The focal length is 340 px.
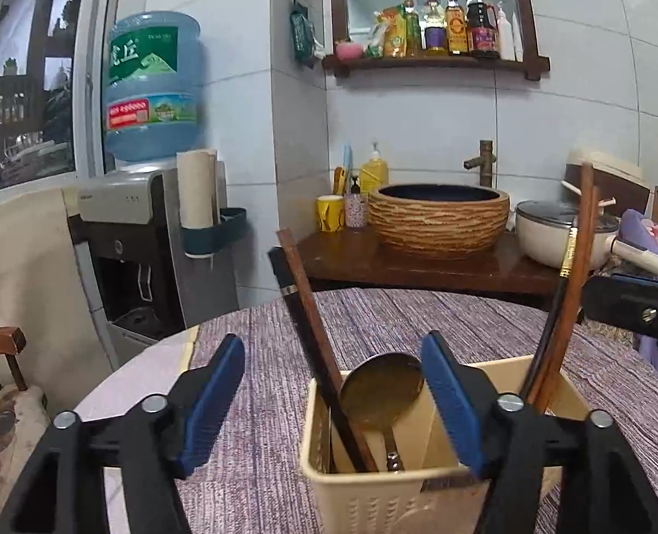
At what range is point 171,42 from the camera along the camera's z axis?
593 mm

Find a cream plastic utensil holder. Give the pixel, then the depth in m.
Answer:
[430,502], 0.120 m

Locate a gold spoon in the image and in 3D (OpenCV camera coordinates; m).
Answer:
[381,392], at (0.027, 0.065, 0.164)

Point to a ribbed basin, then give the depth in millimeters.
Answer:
[438,218], 695 millimeters

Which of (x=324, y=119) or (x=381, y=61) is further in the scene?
(x=324, y=119)

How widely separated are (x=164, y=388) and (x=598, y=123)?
1.368m

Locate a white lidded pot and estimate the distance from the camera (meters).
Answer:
(556,234), 0.598 meters

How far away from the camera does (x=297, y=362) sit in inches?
16.85

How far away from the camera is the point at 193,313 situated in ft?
2.595

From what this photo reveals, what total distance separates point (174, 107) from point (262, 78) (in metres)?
0.233

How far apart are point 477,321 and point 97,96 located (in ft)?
3.687

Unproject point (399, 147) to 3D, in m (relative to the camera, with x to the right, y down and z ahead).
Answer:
(0.238, -0.405, 1.067)

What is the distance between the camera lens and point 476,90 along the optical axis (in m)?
0.916

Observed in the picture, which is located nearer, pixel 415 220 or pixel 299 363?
pixel 299 363

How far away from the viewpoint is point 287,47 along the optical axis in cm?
77.3

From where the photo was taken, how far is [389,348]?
45.1cm

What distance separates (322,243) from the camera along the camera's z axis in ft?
3.099

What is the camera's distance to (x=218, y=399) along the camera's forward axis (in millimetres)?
92

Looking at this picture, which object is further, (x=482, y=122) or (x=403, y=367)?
(x=482, y=122)

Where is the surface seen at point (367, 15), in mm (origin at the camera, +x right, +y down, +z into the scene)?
(134, -884, 934)

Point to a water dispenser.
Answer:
[135, 234]

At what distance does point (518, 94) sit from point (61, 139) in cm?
142.5
